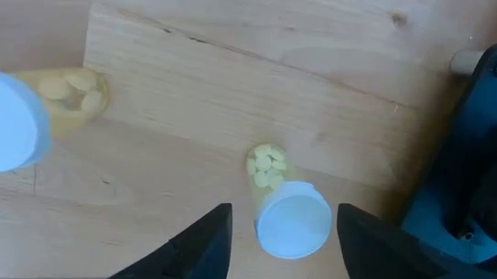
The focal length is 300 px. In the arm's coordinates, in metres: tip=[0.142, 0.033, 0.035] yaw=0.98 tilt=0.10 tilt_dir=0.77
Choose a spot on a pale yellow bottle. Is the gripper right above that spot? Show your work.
Pale yellow bottle: at (291, 219)
Spot straight below the gripper: (290, 214)
Error right in the picture ≈ -0.003 m
Error up in the picture ≈ 0.006 m
Picture right, in the arm's axes = (cos(yaw), sin(yaw)) = (cos(0.98), sin(0.98)) = (0.557, 0.830)
Picture up, in the arm's axes = (-sin(yaw), cos(yaw)) = (-0.830, 0.557)
Move = error right × picture right + error up × picture up = -0.003 × (0.557, 0.830) + 0.006 × (-0.830, 0.557) = (-0.007, 0.001) m
New position = tip + move = (0.142, 0.033) + (-0.007, 0.001) = (0.135, 0.034) m
Distance to move = √((-0.007)² + 0.001²) = 0.007 m
Lined up (within 0.02 m)? 0.007 < 0.02, so yes
